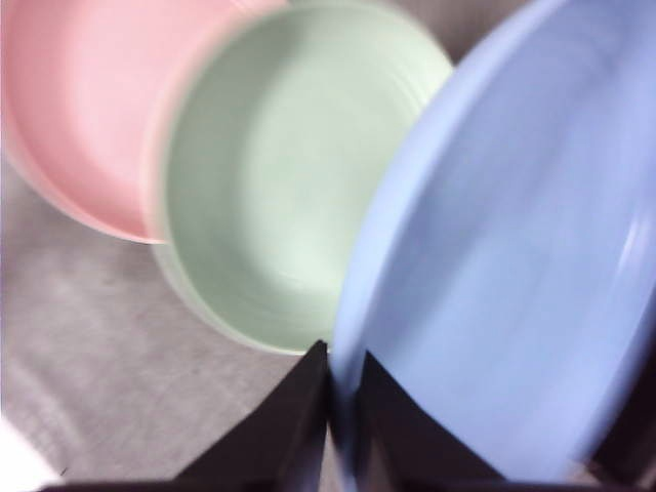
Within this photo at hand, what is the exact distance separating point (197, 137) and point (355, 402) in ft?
0.608

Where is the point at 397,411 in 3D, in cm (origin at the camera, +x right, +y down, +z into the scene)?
(1.1, 3.0, 8.4)

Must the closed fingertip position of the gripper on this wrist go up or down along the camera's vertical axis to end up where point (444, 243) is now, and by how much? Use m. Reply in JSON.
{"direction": "up", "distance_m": 0.030}

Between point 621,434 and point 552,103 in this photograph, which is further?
point 621,434

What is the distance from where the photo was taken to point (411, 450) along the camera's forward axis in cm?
7.2

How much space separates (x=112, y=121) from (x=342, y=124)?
0.165 meters

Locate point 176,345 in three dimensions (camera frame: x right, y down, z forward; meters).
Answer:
(-0.128, 0.081, 0.372)

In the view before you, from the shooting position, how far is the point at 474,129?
14.6 centimetres

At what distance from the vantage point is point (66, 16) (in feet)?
0.955

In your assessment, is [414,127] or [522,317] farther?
[522,317]

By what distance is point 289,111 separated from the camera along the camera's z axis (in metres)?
0.270

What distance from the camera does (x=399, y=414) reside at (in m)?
0.082

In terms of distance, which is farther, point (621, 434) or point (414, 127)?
point (621, 434)

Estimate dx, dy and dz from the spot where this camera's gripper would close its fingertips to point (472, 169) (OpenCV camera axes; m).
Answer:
(0.044, -0.055, 0.030)

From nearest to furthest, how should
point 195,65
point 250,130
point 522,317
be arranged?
point 522,317
point 195,65
point 250,130

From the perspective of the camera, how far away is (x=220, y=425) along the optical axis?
353 millimetres

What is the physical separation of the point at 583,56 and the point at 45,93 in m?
0.311

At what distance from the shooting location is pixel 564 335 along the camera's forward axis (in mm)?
208

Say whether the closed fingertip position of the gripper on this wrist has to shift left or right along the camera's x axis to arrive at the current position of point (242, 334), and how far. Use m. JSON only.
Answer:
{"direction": "left", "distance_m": 0.056}

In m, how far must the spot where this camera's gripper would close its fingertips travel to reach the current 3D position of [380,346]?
0.038

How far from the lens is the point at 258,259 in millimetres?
288

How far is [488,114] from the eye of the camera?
146mm

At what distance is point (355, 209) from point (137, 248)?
20.1cm

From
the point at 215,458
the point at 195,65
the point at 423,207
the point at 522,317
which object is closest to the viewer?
the point at 215,458

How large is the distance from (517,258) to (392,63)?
0.151 m

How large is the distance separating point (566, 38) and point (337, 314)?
4.55 inches

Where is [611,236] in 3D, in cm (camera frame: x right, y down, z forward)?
(11.9, -0.4, 20.1)
